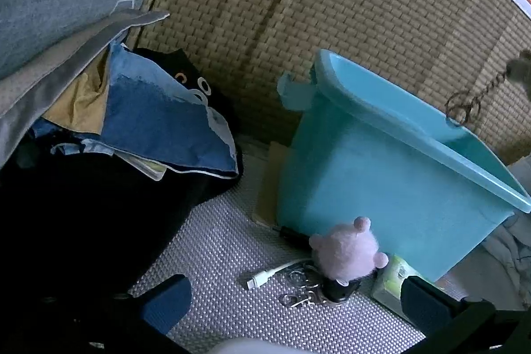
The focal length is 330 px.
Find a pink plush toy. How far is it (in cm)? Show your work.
Position in the image: (348, 253)
Edge pixels: (317, 264), (376, 239)
Apparent span = √((376 − 317)² + (264 − 239)²) = 64 px
Real span ≈ 5.3 cm
Depth = focal length × real span ÷ apparent span = 330 × 5.3 ÷ 64 = 27.3 cm
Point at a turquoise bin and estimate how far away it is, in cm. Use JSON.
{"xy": [372, 151], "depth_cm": 25.7}
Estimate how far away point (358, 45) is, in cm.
43.9
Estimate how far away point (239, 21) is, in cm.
40.9
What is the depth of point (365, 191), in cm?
28.4
